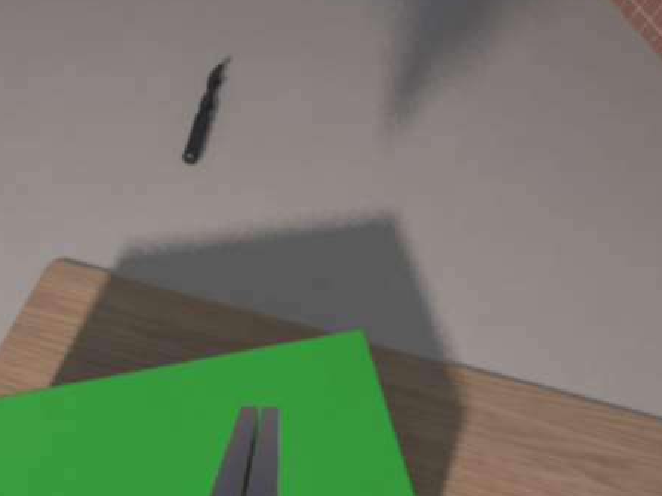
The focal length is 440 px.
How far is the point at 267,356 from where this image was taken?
0.675 feet

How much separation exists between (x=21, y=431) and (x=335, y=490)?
13.4 cm

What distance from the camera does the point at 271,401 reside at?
0.640 ft

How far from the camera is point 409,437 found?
0.251 metres

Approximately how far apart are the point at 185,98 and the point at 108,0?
0.132m

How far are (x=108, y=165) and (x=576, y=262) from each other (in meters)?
0.351

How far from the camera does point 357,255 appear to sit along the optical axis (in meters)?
0.311

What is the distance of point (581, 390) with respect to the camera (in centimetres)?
29.2

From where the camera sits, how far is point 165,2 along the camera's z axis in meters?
0.409

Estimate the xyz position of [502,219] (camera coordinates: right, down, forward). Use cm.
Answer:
(13.1, -1.9, 35.4)

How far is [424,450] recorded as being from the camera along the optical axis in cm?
24.9

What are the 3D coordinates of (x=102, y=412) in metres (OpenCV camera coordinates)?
(-0.099, 0.071, 0.178)

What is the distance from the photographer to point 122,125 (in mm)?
329
